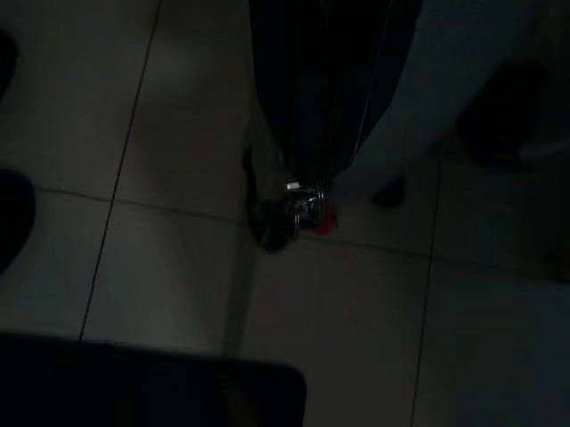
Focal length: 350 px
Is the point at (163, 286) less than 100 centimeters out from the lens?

yes

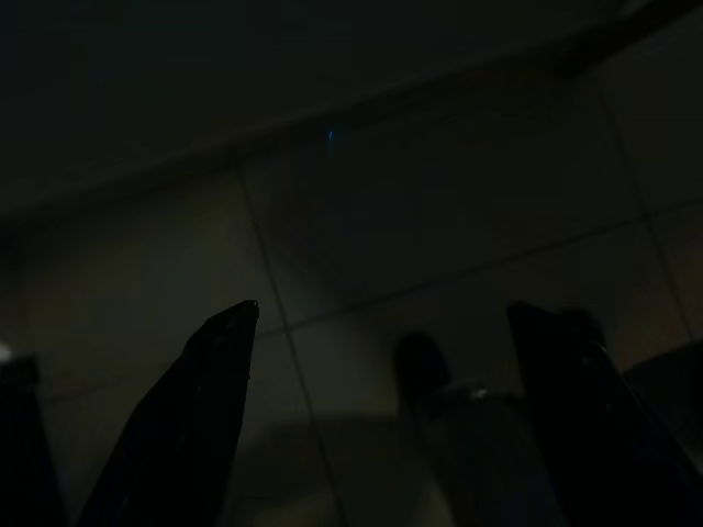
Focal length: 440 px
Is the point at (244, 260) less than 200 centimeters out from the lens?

yes

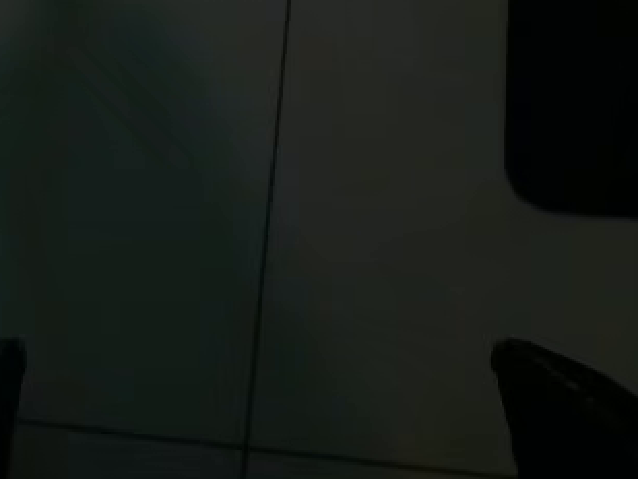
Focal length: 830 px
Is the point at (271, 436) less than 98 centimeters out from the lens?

yes

